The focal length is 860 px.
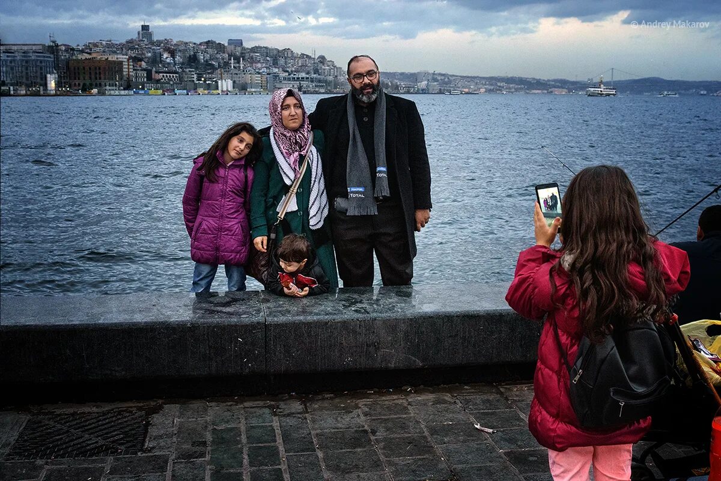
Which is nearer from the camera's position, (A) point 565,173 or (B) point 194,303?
(B) point 194,303

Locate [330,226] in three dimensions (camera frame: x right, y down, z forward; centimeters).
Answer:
(-20, -10, 570)

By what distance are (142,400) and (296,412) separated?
0.86 m

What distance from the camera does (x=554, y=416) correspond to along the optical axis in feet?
10.0

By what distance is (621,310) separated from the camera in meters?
2.86

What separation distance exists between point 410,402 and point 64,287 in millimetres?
15047

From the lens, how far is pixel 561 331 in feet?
9.95

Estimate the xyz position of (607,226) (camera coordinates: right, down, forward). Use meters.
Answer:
(0.82, -0.05, 2.87)

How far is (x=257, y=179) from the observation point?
5.46m

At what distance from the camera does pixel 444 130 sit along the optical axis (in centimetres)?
7644

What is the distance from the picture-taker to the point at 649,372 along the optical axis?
2943 millimetres

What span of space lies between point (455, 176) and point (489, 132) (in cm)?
3501

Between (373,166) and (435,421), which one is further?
(373,166)

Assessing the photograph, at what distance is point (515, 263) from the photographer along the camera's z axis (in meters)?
20.2

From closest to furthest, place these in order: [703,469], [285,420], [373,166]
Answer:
1. [703,469]
2. [285,420]
3. [373,166]

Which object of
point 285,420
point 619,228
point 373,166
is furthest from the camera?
point 373,166

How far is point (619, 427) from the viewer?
120 inches

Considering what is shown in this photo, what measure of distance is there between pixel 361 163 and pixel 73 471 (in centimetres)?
256

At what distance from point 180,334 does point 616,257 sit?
2.62m

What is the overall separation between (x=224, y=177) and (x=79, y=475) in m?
2.19

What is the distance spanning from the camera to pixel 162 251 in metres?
22.0

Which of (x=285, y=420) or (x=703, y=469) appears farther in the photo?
(x=285, y=420)

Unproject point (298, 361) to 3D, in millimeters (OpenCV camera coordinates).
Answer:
(-348, 675, 4832)
